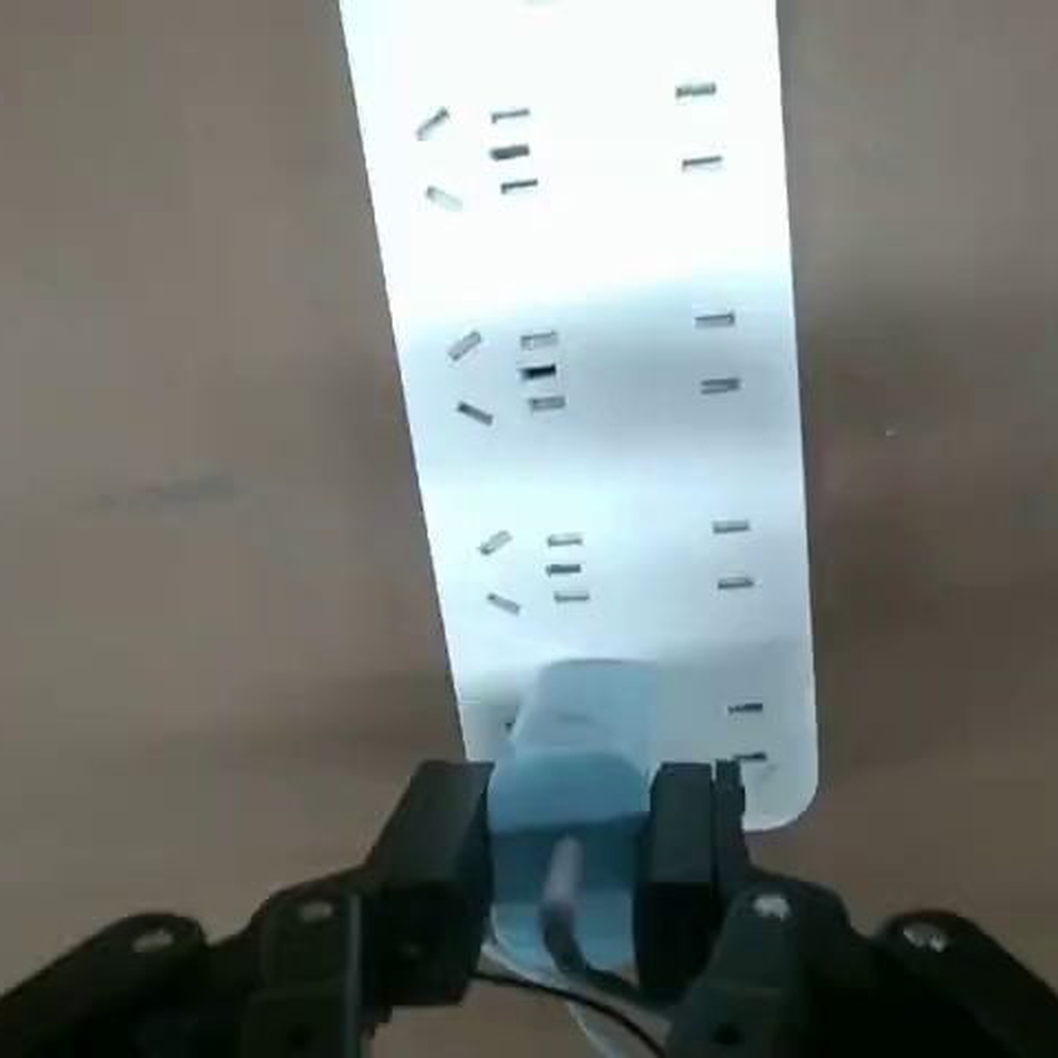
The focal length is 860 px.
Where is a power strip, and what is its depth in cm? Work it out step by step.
Position in the image: (580, 192)
Endpoints: (411, 422), (796, 399)
Apparent size = sqrt((796 - 411)^2 + (422 - 399)^2) = 386 px
Physical size ≈ 7.9 cm
Distance = focal length * physical size / apparent size = 860 * 7.9 / 386 = 17.6 cm
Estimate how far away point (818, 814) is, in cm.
22.0
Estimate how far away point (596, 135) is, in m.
0.161
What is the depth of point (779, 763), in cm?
19.1
